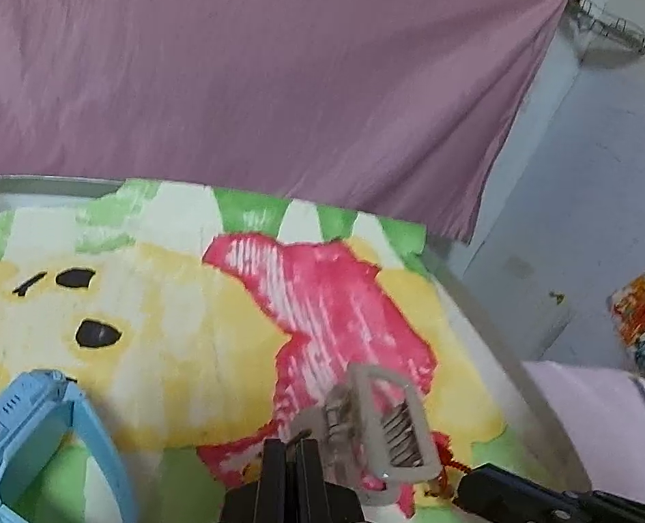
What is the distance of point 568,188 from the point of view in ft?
3.731

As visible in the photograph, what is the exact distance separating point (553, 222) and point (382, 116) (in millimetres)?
652

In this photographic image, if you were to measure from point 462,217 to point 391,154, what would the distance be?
1.146ft

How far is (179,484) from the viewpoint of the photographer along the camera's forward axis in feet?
0.446

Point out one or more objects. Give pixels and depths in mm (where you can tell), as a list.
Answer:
- red cord [441, 448]
- blue watch [50, 457]: 115 mm

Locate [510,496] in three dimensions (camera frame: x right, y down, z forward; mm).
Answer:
(78, 89, 137)

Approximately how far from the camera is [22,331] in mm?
164

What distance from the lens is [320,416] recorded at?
6.96 inches

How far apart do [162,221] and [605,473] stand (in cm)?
38.3

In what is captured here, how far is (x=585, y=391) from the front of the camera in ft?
1.109

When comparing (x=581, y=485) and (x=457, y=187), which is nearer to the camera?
(x=581, y=485)

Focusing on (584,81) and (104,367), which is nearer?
(104,367)

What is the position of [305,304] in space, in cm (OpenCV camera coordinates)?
(-1.1, 2.8, 26.9)

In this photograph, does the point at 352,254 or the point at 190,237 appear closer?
the point at 190,237

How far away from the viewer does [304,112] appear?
0.884 metres

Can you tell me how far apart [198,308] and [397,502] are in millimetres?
148

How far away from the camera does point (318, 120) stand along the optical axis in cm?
90.5

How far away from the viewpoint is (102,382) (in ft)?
0.528
